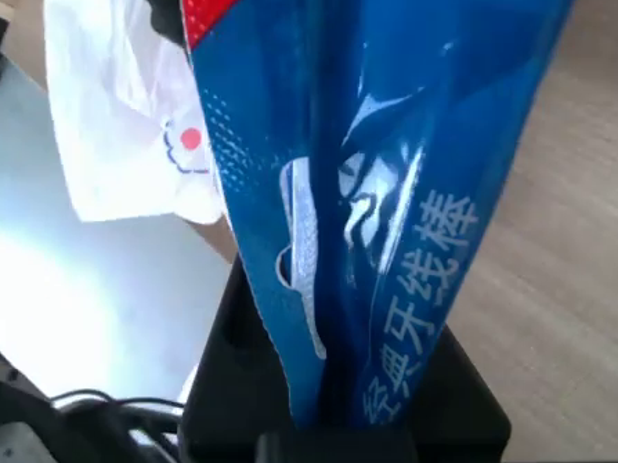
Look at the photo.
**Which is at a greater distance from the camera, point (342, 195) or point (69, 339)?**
point (69, 339)

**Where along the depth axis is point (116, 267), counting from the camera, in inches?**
60.2

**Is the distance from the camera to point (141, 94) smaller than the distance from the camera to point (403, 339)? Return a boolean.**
False

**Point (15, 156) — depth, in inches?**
72.2

